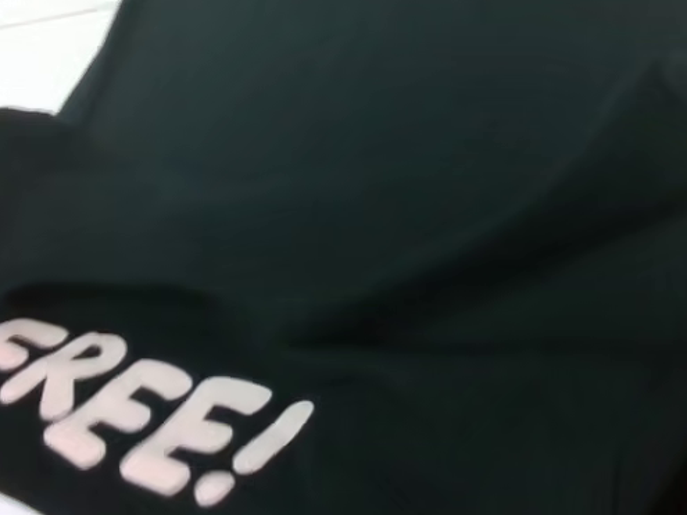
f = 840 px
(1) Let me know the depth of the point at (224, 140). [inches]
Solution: 17.6
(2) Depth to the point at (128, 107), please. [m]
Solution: 0.518
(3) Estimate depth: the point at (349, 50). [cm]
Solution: 44.5
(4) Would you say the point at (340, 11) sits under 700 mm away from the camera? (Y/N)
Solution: Y.
